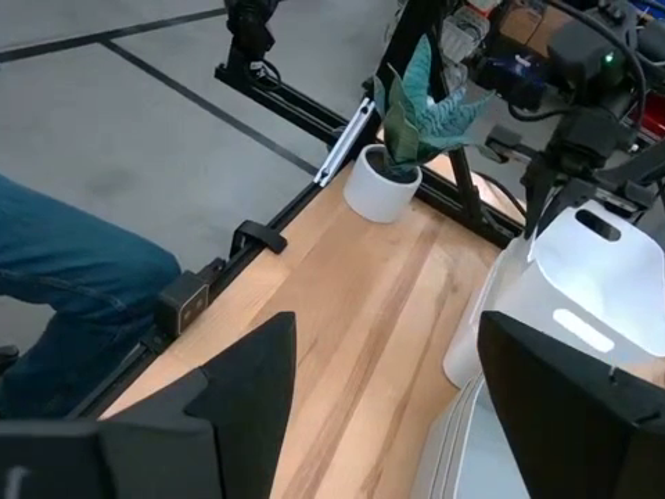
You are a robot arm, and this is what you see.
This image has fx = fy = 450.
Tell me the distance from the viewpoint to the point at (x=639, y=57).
Roughly 16.7 in.
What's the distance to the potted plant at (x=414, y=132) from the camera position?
Roughly 21.5 in.
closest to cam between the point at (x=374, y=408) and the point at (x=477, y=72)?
The point at (x=374, y=408).
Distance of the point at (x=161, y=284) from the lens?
Roughly 28.9 in.
